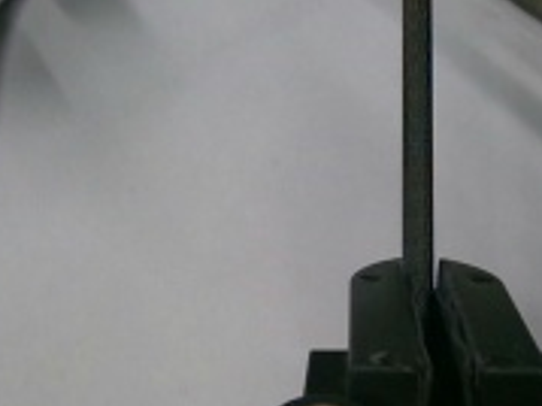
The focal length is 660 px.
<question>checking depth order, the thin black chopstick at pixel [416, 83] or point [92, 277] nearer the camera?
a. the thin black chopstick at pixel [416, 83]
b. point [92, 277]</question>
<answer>a</answer>
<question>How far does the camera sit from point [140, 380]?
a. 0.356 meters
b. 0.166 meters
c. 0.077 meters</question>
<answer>b</answer>
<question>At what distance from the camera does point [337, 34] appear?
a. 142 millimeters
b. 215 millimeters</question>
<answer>b</answer>
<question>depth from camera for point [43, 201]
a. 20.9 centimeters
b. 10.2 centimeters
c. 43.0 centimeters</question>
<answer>a</answer>
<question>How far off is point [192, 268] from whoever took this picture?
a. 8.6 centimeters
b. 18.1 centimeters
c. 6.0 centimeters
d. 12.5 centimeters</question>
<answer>b</answer>
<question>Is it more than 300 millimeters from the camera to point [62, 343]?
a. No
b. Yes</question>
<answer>a</answer>
